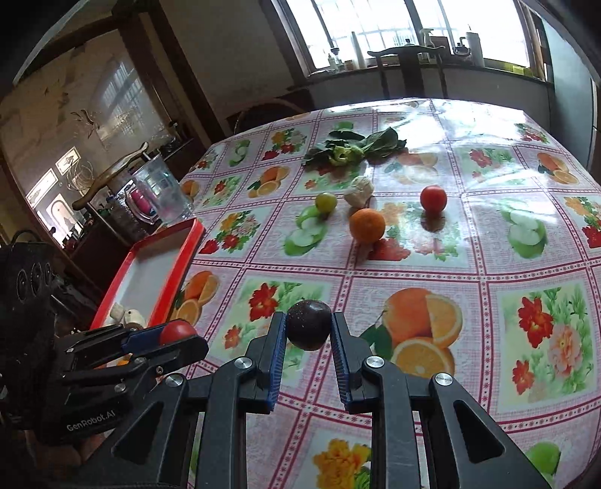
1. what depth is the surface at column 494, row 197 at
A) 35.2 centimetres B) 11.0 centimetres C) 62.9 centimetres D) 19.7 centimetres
D
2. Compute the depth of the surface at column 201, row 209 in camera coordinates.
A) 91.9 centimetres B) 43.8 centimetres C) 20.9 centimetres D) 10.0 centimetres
B
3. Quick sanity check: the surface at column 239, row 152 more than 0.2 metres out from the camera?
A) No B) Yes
B
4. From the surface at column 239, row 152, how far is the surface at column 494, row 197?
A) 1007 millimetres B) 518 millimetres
B
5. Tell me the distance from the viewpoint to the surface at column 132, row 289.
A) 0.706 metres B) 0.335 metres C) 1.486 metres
B
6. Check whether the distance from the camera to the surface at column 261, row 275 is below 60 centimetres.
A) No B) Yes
B
